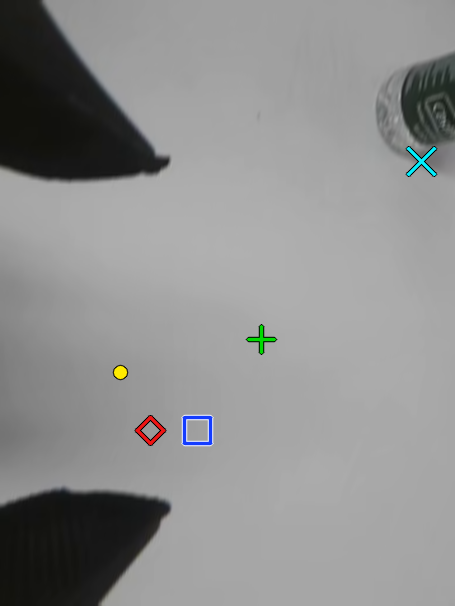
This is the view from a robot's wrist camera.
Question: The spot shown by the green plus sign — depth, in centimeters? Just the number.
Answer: 41.2

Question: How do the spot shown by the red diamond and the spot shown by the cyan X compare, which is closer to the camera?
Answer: spot shown by the red diamond

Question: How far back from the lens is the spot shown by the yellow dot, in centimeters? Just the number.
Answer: 35.7

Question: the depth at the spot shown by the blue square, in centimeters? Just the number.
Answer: 38.7

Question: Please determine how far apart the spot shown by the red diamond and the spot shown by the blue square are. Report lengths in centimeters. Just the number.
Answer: 3.3

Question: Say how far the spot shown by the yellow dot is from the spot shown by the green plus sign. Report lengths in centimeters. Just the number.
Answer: 10.2

